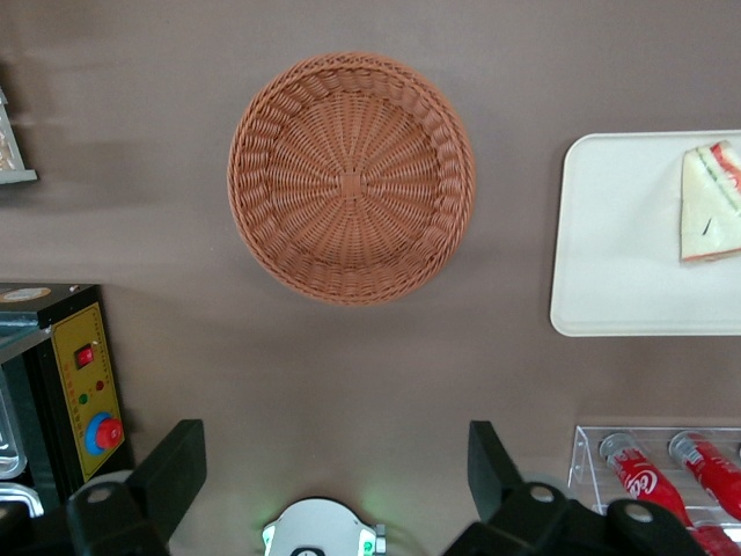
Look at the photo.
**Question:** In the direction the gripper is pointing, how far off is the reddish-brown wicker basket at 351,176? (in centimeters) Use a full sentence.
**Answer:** Counting only the direction the gripper points, the reddish-brown wicker basket at 351,176 is ahead of the jaw tips by 43.0 centimeters.

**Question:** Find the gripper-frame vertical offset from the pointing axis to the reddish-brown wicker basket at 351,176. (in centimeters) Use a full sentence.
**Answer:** The TCP, moving up or down in the end effector's frame to center on the reddish-brown wicker basket at 351,176, needs to go 11.9 centimeters up.

